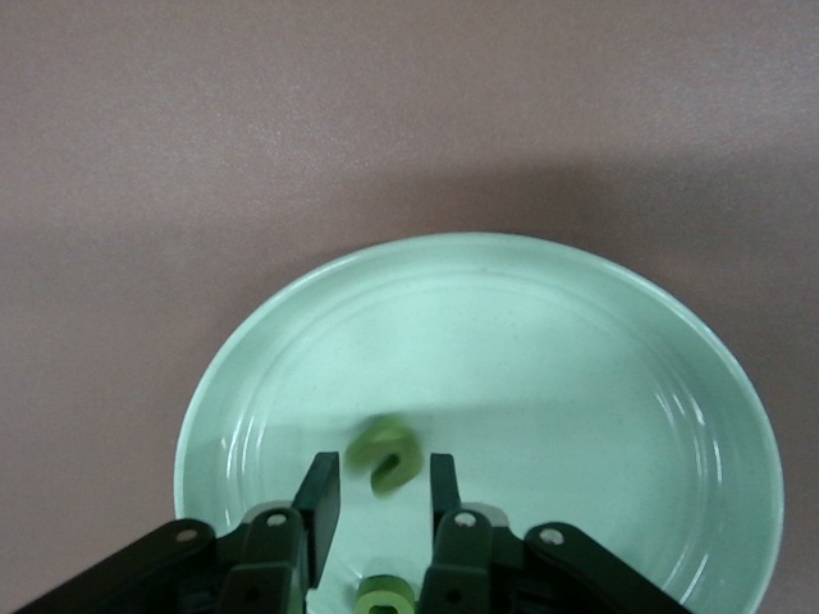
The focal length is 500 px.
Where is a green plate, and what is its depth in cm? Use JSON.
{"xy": [590, 408], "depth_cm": 17.5}
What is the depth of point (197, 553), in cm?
10.6
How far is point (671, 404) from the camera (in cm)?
16.9
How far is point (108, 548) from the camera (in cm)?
21.0
